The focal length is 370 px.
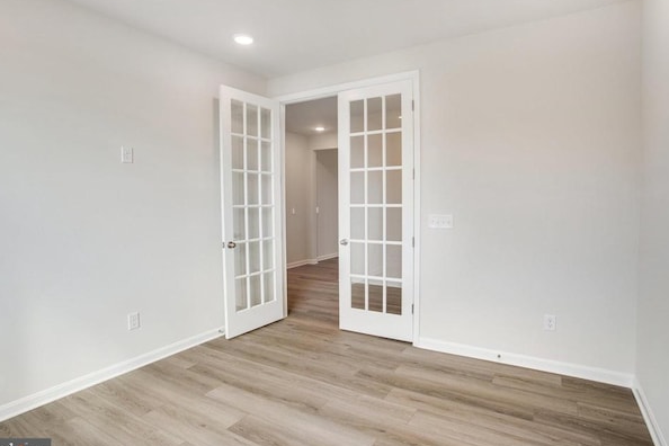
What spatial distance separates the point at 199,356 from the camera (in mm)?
3151

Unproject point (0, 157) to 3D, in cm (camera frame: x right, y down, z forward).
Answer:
(-195, -38, 218)

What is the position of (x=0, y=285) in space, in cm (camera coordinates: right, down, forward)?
(-197, 37, 219)

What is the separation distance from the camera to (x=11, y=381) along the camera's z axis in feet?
7.38

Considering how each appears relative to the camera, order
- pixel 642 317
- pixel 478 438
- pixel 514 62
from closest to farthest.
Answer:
pixel 478 438 < pixel 642 317 < pixel 514 62

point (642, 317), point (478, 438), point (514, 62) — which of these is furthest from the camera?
point (514, 62)

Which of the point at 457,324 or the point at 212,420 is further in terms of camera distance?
the point at 457,324

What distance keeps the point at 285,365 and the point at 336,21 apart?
2666mm

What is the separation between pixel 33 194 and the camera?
2320mm

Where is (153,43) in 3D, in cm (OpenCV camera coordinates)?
(-145, -144, 300)

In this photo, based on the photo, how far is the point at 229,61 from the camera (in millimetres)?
3599

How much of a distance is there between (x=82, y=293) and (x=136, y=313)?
456 millimetres

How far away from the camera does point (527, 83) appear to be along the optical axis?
2809 mm

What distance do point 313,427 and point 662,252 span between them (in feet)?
6.91

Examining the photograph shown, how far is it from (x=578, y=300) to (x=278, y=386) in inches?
87.7

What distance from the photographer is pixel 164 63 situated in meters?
3.09

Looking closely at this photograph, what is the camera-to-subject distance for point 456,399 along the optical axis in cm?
243

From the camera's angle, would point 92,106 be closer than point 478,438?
No

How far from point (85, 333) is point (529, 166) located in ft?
11.3

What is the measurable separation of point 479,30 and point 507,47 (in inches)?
10.2

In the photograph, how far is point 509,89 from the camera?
2.88 m

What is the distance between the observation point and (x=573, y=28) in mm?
2643

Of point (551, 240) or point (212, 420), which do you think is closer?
point (212, 420)
